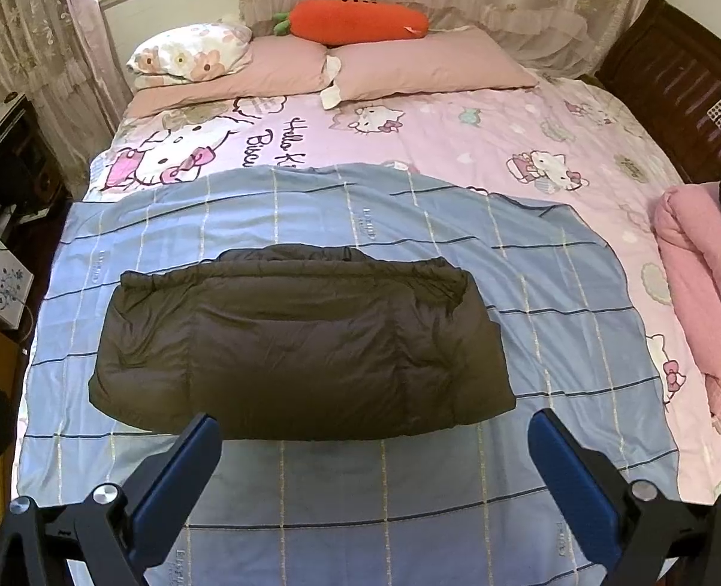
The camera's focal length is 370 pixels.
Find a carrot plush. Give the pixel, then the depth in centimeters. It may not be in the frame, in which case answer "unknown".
(356,22), 98.8 cm
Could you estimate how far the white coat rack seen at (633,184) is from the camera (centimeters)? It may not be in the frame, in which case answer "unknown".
unknown
